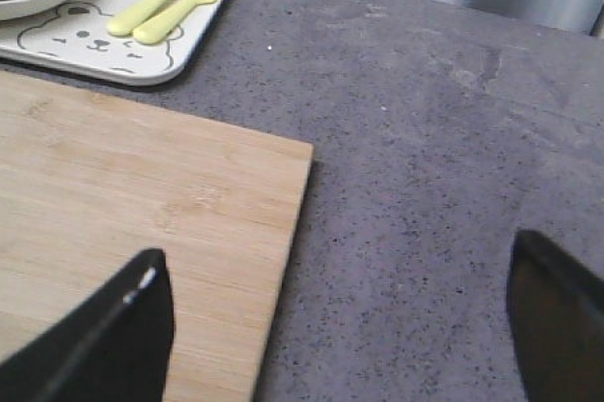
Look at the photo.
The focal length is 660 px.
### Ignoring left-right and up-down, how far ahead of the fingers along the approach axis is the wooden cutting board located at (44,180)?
22.6 centimetres

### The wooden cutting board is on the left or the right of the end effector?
Left

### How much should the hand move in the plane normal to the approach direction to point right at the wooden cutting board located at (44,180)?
16.2 centimetres to the left, then 9.3 centimetres down

